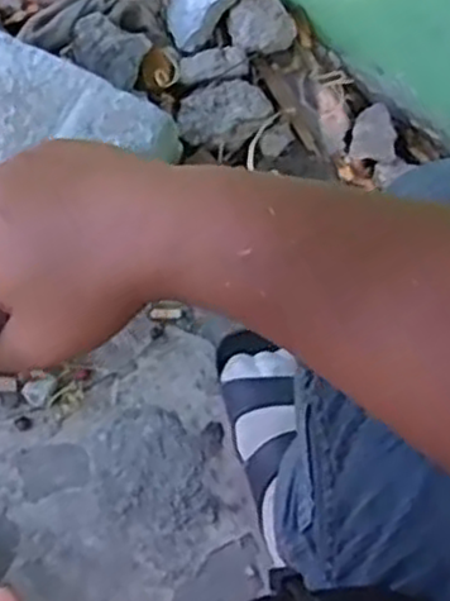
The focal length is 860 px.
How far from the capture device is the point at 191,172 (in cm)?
34.1

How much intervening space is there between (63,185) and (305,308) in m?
0.112

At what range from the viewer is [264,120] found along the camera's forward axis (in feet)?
2.793

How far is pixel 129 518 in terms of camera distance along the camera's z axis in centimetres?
78.1

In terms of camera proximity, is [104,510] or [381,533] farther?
[104,510]

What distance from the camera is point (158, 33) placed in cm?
87.3

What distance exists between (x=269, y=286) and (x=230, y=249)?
20 mm

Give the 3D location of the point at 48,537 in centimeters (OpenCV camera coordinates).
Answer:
(-15.2, 19.8, 77.3)

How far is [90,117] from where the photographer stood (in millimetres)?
781

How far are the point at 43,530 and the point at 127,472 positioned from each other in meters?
0.085

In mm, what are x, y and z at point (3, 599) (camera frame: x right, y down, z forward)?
(-79, 104, 323)

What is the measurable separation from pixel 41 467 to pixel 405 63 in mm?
509

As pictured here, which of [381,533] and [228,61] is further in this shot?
[228,61]

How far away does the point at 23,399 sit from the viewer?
80.5 cm

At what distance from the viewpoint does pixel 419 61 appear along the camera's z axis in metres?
0.805

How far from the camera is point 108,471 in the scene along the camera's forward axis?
79.2cm

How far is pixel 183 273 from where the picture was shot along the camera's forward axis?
33.3cm

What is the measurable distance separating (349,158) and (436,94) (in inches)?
4.29

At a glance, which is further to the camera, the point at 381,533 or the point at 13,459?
the point at 13,459

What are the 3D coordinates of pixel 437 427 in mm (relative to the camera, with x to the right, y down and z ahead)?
(79, 46, 341)

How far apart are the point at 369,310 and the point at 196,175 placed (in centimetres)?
8.4
